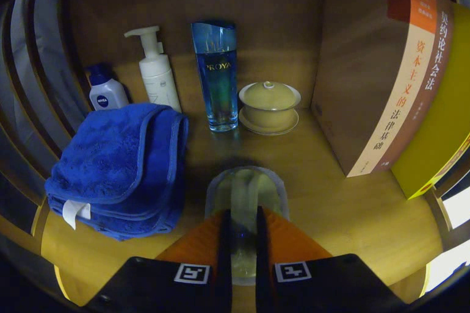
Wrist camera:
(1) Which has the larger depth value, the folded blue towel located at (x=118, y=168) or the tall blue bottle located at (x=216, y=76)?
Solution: the tall blue bottle
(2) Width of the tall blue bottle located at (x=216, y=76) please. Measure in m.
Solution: 0.049 m
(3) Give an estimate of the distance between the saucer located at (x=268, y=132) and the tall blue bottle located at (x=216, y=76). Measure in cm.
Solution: 12.2 cm
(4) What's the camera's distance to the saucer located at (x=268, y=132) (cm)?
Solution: 30.3 cm
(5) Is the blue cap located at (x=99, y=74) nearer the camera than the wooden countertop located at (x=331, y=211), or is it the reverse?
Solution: the wooden countertop
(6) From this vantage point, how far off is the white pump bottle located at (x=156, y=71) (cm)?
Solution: 28.2 cm
